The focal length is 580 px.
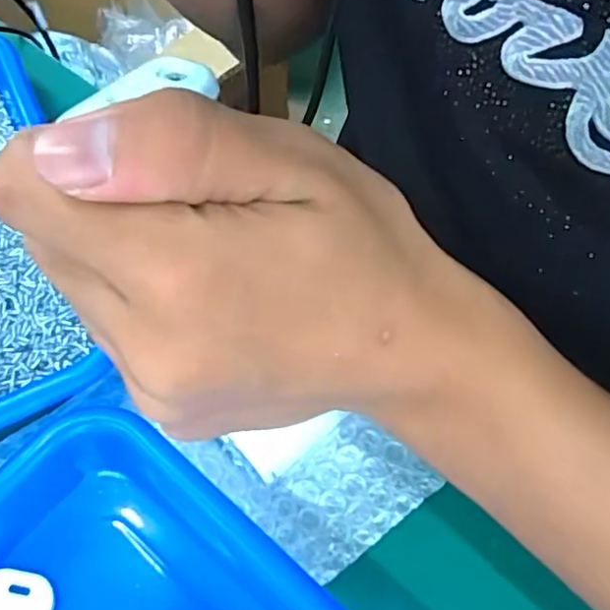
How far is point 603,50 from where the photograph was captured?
150mm

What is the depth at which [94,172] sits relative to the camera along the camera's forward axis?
0.112 m

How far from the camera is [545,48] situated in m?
0.169

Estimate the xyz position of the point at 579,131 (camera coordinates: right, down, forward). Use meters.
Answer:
(0.077, -0.048, 0.166)

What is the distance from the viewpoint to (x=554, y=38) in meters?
0.165

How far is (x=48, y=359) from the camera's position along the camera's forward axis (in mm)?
249

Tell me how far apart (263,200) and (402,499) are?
0.152 m

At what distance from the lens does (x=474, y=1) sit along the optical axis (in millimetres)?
177

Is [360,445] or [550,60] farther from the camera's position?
[360,445]

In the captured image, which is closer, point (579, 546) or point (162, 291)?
point (162, 291)

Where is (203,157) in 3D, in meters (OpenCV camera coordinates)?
(-0.020, -0.029, 0.113)

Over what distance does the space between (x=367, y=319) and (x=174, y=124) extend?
6.4cm

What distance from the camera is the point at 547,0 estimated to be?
15.8 centimetres

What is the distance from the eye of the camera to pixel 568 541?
0.157m

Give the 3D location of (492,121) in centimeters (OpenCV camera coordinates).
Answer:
(6.3, -6.2, 20.0)

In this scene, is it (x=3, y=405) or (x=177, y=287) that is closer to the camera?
(x=177, y=287)

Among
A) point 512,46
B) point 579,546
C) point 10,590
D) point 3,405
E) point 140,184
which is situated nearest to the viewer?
point 140,184

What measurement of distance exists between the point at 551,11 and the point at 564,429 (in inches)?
4.38

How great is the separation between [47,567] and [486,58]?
236 millimetres

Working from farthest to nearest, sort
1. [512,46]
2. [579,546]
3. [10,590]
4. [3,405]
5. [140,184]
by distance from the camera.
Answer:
[3,405], [10,590], [512,46], [579,546], [140,184]

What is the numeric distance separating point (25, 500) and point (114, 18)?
3.310 ft

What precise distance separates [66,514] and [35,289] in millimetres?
107

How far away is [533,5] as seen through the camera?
0.163 metres
